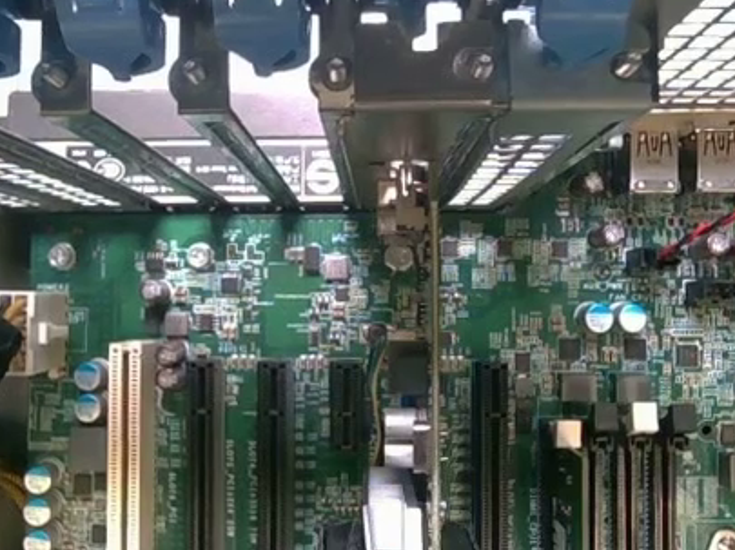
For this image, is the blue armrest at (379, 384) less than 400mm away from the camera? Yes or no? I can't see the blue armrest here.
What's the z-distance of the spot at (51, 534) from the camera? Tell me briefly. Estimated at 202mm.
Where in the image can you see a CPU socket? This image doesn't seem to have a CPU socket in it.
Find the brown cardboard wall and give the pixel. I don't see any brown cardboard wall in this image.
At which pixel can you see the motherboard, and how far away, in millimetres? (287, 304), 210mm
